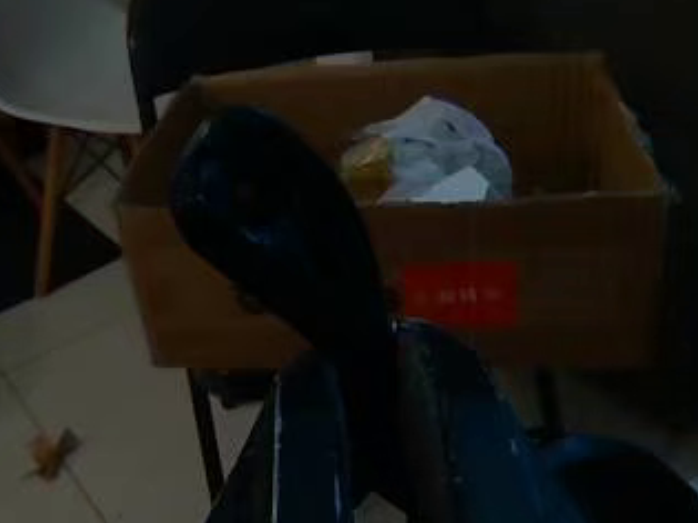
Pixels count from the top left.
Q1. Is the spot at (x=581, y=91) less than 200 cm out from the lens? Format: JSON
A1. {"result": true}

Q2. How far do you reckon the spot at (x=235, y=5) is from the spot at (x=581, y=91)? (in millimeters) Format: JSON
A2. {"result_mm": 364}

